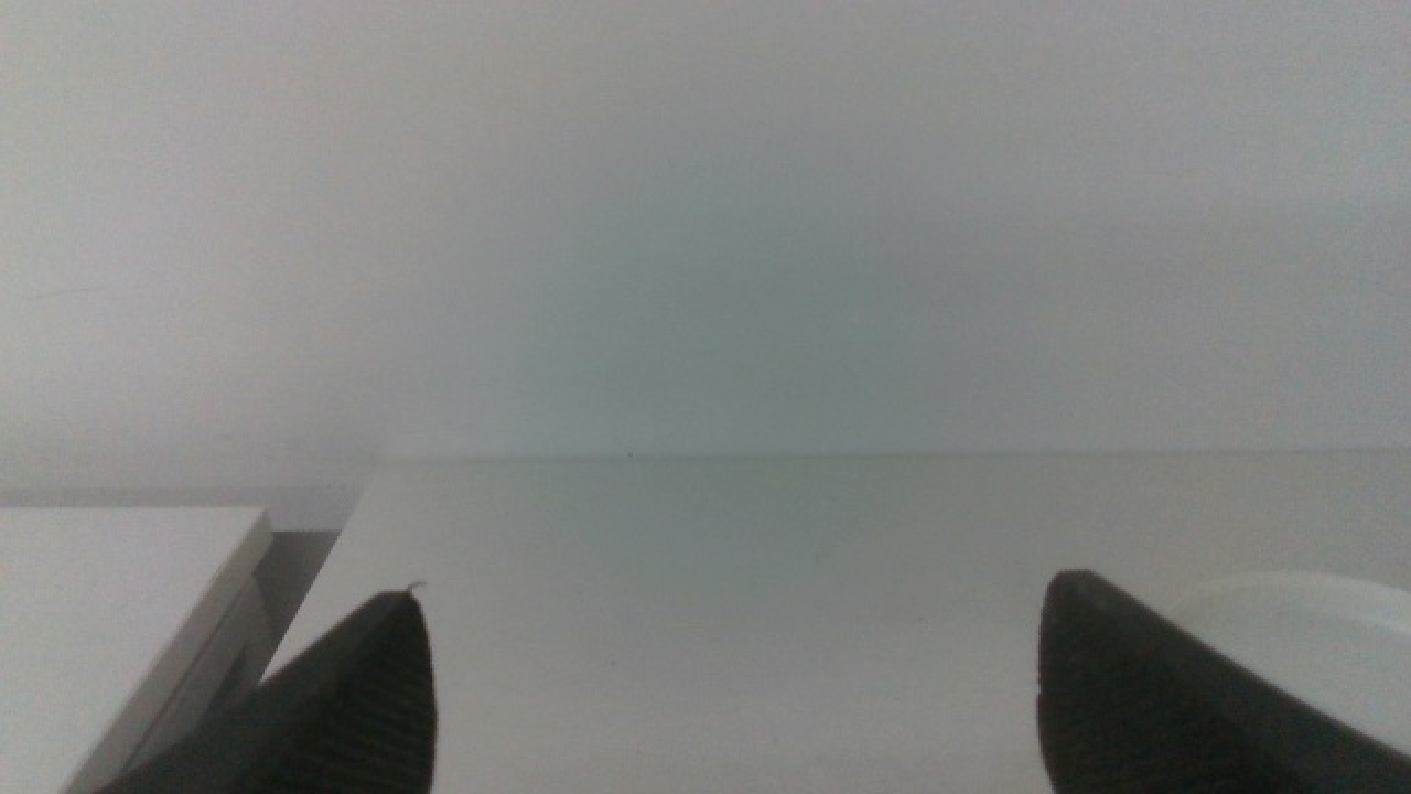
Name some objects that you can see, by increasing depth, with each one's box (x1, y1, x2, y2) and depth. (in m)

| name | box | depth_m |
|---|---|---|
| white plate | [1168, 571, 1411, 752] | 0.532 |
| white cabinet | [0, 507, 271, 794] | 0.542 |
| white cabinet | [271, 452, 1411, 794] | 0.546 |

